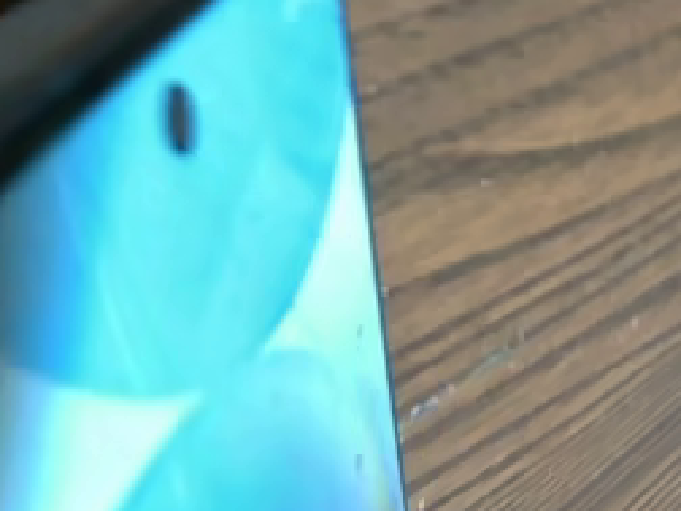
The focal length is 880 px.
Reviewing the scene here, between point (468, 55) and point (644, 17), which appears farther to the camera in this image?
point (644, 17)

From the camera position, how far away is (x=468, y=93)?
0.319 feet

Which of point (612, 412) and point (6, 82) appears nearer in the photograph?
point (6, 82)

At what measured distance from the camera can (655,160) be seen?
0.434 ft

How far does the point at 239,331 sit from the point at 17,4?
29 mm

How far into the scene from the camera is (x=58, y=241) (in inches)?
2.20

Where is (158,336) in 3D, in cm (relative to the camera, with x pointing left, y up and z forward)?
(1.3, -0.6, 6.4)

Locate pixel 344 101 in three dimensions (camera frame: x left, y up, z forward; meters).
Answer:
(0.000, 0.013, 0.078)

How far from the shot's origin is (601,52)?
113mm

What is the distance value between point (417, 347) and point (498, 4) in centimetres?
3.9

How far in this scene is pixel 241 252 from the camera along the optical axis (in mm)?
70

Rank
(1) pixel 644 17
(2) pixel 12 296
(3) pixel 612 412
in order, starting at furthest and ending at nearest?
(3) pixel 612 412 > (1) pixel 644 17 > (2) pixel 12 296

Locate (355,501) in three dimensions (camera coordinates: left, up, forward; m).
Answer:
(-0.002, -0.026, 0.091)

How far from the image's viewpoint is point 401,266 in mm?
98

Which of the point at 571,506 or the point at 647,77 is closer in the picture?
the point at 647,77

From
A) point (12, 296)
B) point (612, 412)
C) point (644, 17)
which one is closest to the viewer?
point (12, 296)

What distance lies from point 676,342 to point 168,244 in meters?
0.124

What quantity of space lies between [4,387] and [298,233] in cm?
2.9

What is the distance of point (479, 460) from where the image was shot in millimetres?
122

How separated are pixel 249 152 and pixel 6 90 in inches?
0.75

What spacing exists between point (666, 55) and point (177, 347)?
0.090 meters

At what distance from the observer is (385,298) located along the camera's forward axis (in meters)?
0.097

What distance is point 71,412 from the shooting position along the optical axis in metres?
0.058
